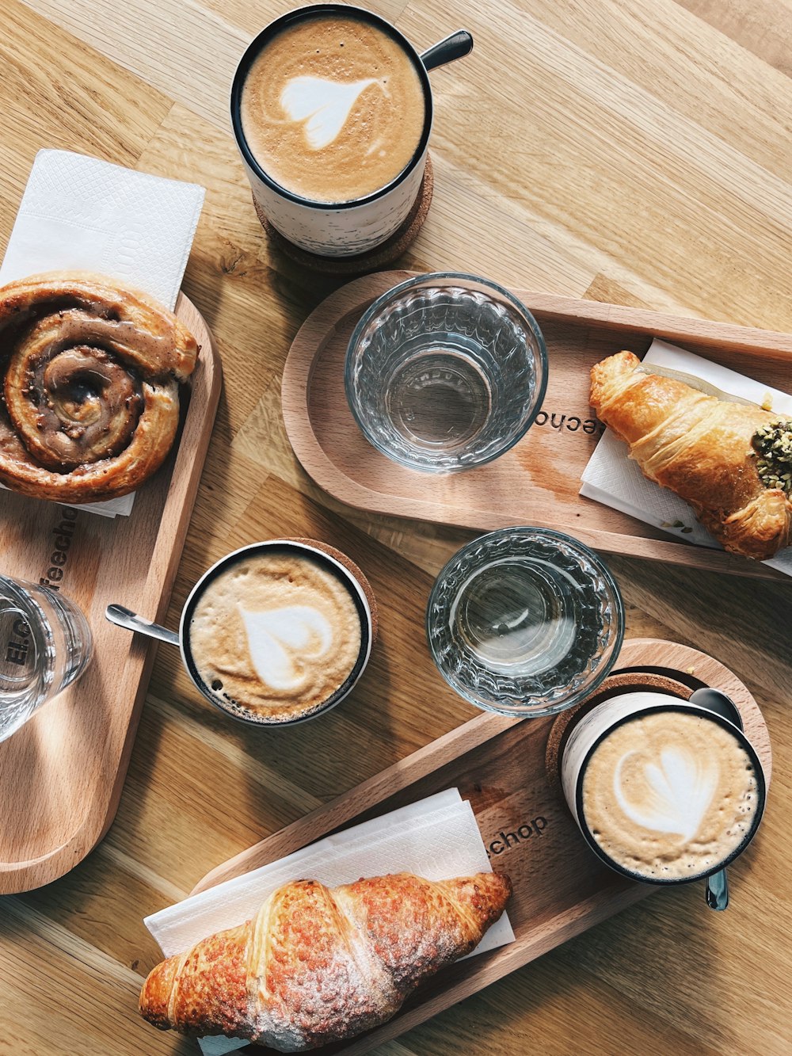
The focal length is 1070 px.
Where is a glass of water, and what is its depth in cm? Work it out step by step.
Pixel: (446, 371)
Opposite edges: (355, 418), (537, 325)
Span in the image = √((537 − 355)² + (418 − 325)²) = 204 px
Physical span ≈ 9.9 cm
Depth = focal length × physical span ÷ span in the image = 1070 × 9.9 ÷ 204 = 51.9 cm
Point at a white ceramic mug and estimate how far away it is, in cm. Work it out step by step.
Pixel: (611, 722)
Opposite edges: (572, 729), (757, 828)
Span in the image = √((757 − 572)² + (828 − 729)²) = 210 px
Physical span ≈ 9.5 cm
Depth = focal length × physical span ÷ span in the image = 1070 × 9.5 ÷ 210 = 48.4 cm
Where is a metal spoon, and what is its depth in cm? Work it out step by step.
Pixel: (735, 717)
Opposite edges: (716, 690), (718, 907)
Span in the image = √((718 − 716)² + (907 − 690)²) = 217 px
Physical span ≈ 10.2 cm
Depth = focal length × physical span ÷ span in the image = 1070 × 10.2 ÷ 217 = 50.3 cm
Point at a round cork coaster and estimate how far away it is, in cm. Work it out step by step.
Pixel: (366, 257)
Opposite edges: (285, 256), (424, 218)
Span in the image = √((424 − 285)² + (256 − 218)²) = 144 px
Physical span ≈ 7.0 cm
Depth = focal length × physical span ÷ span in the image = 1070 × 7.0 ÷ 144 = 52.0 cm
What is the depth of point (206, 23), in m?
0.532
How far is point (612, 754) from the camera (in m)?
0.480
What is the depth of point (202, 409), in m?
0.518
